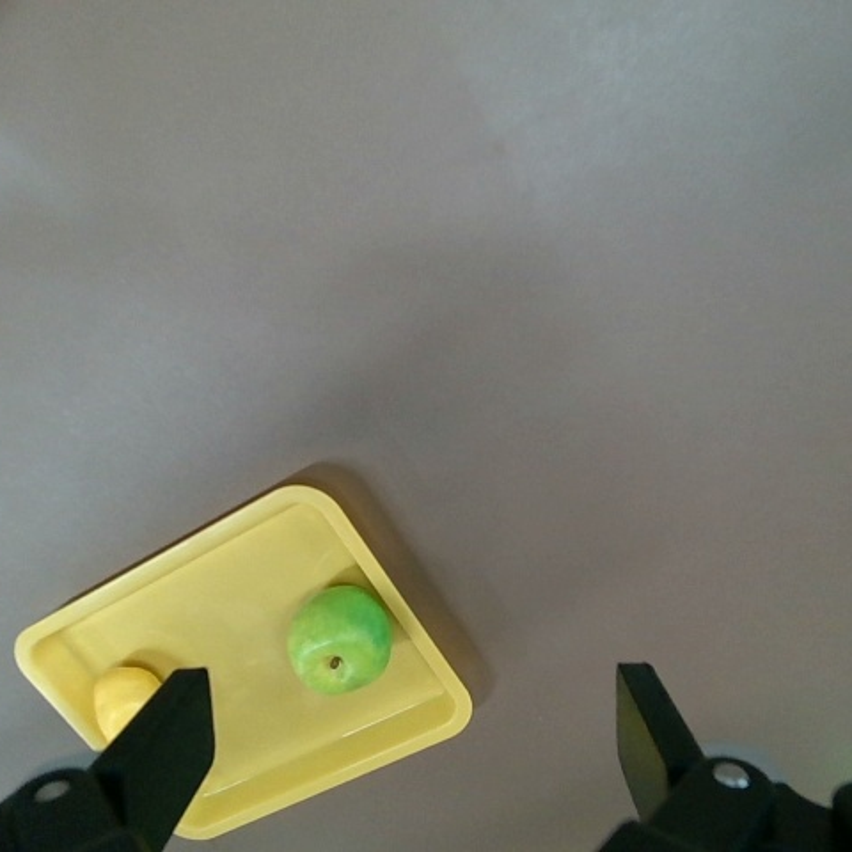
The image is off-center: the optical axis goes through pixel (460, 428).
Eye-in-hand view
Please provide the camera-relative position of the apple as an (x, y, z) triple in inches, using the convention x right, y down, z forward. -3.5, 6.2, 20.1
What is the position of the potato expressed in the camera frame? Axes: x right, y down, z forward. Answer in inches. -11.2, 9.0, 22.8
